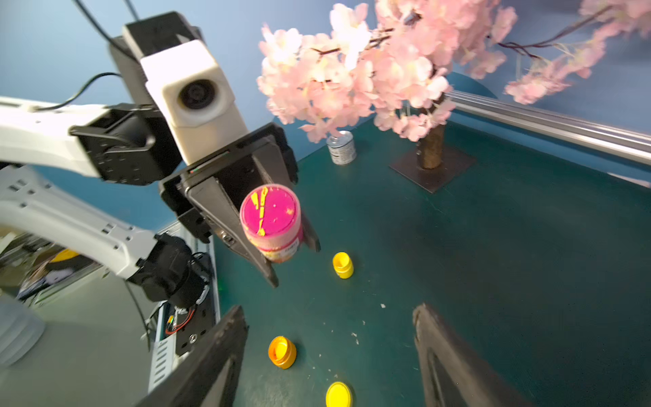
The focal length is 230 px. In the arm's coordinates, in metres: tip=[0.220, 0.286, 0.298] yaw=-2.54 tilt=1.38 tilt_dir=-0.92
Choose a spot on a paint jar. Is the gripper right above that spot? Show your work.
Paint jar: pixel (270, 211)
Where the gripper would land: below the image
Gap right in the image ~ -0.023 m
Gap up in the image ~ 0.041 m
Image right, in the arm's axes = (cos(yaw), sin(yaw)) = (cos(-2.54), sin(-2.54)) = (-0.824, -0.566)
Image up, in the arm's axes = (-sin(yaw), cos(yaw)) = (0.566, -0.824)
Move = gap right * image right + gap up * image up = -0.023 * (-0.824, -0.566) + 0.041 * (0.566, -0.824) = (0.042, -0.021) m
Goal = tip + move = (0.220, 0.286) + (0.042, -0.021) = (0.262, 0.265) m
Length of the move = sqrt(0.042**2 + (-0.021)**2) = 0.047 m
Lined up (within 0.02 m)? 0.047 >= 0.02, so no
